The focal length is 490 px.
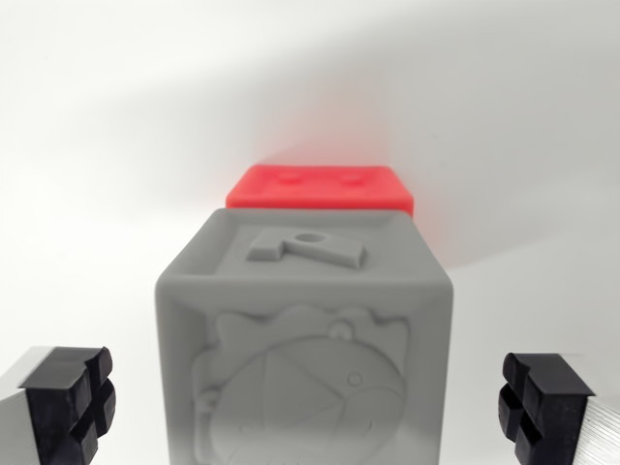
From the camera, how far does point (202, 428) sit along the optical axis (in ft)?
0.324

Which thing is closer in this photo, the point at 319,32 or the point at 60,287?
the point at 319,32

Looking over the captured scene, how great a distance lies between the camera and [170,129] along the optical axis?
186 millimetres

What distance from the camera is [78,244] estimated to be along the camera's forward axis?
20.0 cm

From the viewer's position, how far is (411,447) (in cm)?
10.0

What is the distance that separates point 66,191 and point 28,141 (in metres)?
0.022

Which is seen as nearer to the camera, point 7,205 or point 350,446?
point 350,446

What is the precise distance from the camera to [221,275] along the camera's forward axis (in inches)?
3.65

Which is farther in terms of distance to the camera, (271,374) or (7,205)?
(7,205)

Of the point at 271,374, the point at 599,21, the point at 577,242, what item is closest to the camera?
the point at 271,374

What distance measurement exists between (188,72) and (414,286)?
0.130 metres

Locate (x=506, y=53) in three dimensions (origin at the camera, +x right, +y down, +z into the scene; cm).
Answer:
(6.7, -6.4, 17.6)

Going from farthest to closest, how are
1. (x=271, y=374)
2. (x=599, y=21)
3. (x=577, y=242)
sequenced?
(x=577, y=242)
(x=599, y=21)
(x=271, y=374)

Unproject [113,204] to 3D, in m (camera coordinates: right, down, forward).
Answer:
(-0.081, -0.012, 0.195)

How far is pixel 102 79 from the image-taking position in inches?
7.13

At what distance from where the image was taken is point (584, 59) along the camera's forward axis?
6.92 inches

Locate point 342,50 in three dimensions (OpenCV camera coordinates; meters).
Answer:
(0.009, -0.066, 0.176)

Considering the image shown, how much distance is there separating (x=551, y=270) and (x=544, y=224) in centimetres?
2.0

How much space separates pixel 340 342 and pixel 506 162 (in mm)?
124

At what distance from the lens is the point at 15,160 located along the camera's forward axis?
0.190 m

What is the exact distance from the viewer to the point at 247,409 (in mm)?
99

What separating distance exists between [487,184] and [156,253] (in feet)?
0.441

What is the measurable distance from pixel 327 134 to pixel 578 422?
0.127 meters
